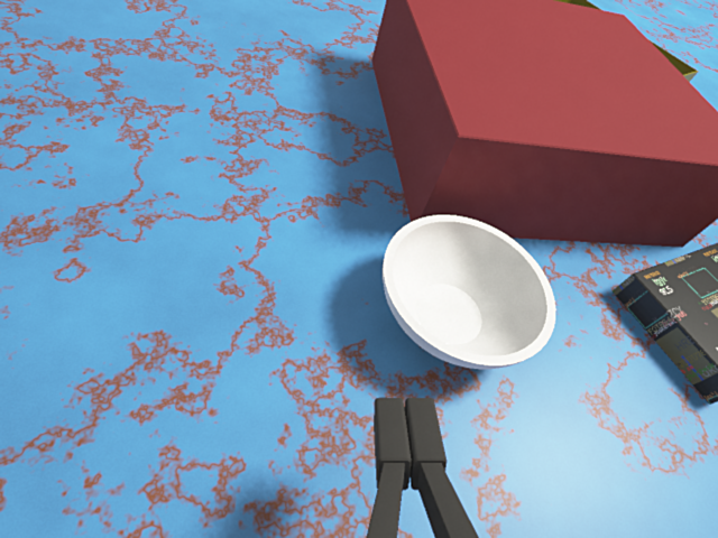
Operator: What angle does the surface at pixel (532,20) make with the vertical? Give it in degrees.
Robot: 90
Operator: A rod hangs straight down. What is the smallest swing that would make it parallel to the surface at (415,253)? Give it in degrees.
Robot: 36
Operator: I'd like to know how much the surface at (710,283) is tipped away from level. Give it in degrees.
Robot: 0
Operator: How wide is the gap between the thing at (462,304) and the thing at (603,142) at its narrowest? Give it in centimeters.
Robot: 1.5
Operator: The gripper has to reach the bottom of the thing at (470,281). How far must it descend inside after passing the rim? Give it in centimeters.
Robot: 3.3
